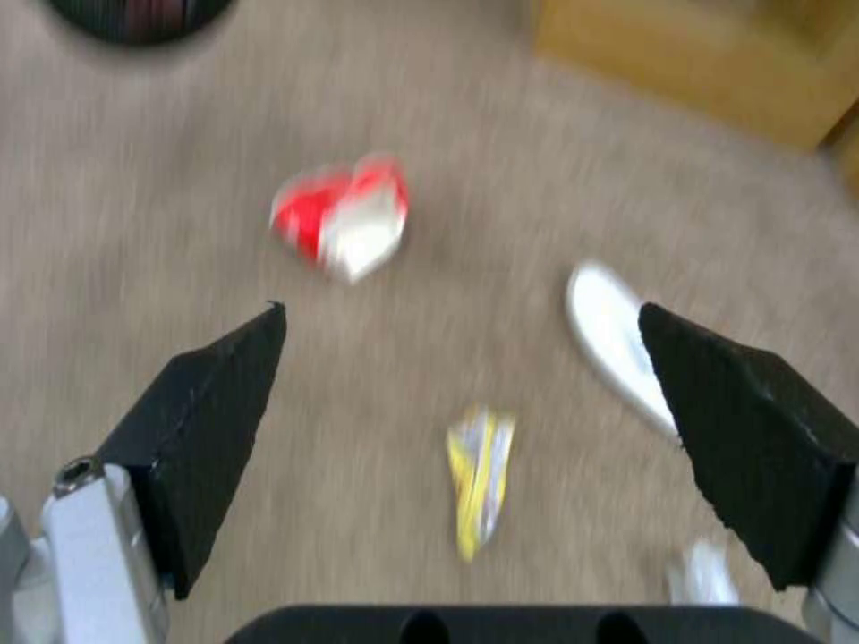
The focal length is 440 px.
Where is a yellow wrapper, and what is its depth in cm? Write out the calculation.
Location: (480, 475)
Edges: (453, 481), (505, 489)
Span in pixels = sqrt((505 - 453)^2 + (489 - 481)^2) = 53 px
Real span: about 5.2 cm
Depth = focal length * real span / span in pixels = 440 * 5.2 / 53 = 43.2 cm
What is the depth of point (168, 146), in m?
0.521
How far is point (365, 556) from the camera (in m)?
0.367
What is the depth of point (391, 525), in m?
0.382
